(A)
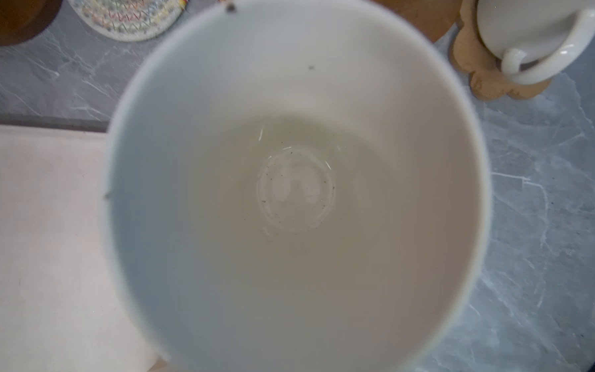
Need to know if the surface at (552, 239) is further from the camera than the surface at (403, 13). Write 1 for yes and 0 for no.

1

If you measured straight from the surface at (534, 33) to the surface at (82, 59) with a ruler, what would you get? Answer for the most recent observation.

37.1 cm

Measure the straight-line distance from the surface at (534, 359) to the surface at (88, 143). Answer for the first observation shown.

48.1 cm

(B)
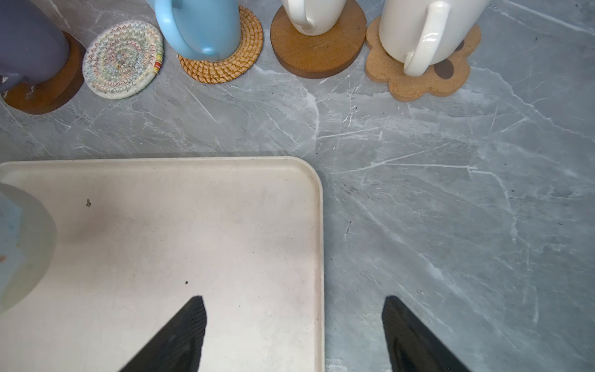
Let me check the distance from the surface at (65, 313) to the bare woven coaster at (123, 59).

27.0 cm

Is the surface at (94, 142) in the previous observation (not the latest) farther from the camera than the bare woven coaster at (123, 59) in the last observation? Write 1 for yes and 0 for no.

0

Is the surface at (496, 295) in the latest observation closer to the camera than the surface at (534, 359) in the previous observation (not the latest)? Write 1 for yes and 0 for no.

1

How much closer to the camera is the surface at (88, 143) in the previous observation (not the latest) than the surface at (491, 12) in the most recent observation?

5.5 cm

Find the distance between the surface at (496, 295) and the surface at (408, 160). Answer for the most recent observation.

12.8 cm

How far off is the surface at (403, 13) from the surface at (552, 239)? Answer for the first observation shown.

26.3 cm

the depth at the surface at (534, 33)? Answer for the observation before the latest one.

17.0 cm

